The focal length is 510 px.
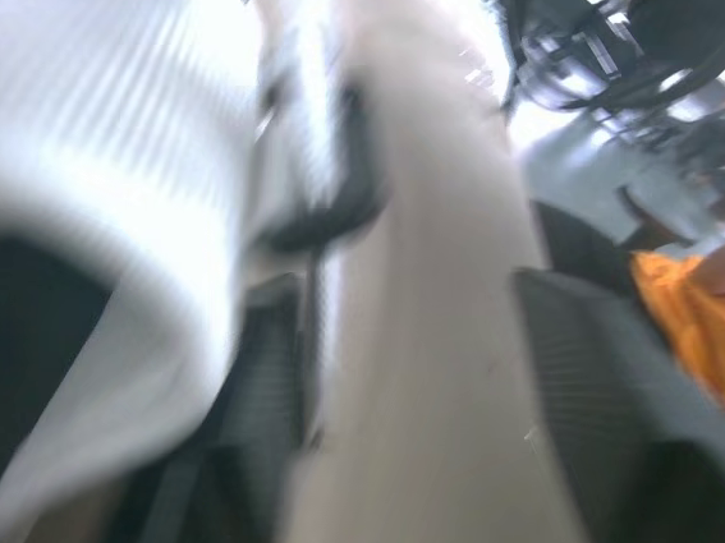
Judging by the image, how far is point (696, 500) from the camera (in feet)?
0.21

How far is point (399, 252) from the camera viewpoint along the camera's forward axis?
0.18m

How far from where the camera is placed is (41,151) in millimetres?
72

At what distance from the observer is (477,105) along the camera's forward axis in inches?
11.57

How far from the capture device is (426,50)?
11.71 inches

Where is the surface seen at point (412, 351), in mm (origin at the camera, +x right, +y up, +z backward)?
(16, -25, -155)

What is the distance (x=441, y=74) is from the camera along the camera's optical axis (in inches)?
11.45

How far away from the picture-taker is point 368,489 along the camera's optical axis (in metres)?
0.12

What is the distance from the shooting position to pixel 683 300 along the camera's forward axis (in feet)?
2.94

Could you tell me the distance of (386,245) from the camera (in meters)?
0.18
